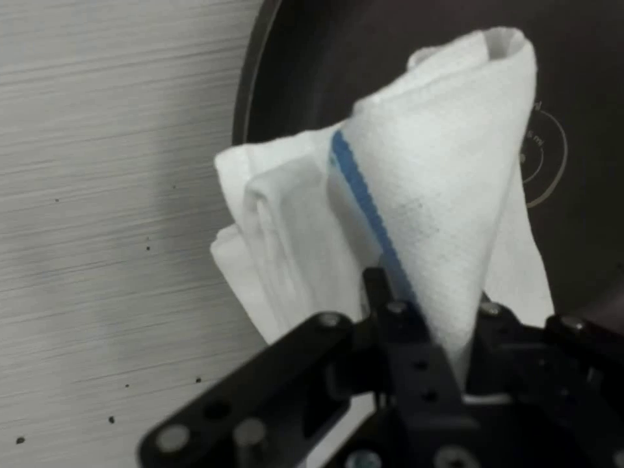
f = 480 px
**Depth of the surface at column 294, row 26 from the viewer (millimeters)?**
Depth: 210 millimeters.

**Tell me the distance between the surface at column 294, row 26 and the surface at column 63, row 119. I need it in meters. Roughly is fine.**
Roughly 0.12 meters in a straight line.

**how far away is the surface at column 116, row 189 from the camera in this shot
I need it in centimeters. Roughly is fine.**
25 centimeters from the camera.

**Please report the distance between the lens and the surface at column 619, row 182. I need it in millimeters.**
The camera is 269 millimeters from the surface at column 619, row 182.

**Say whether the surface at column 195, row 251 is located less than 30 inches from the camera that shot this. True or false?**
True

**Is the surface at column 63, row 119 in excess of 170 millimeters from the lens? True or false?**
True

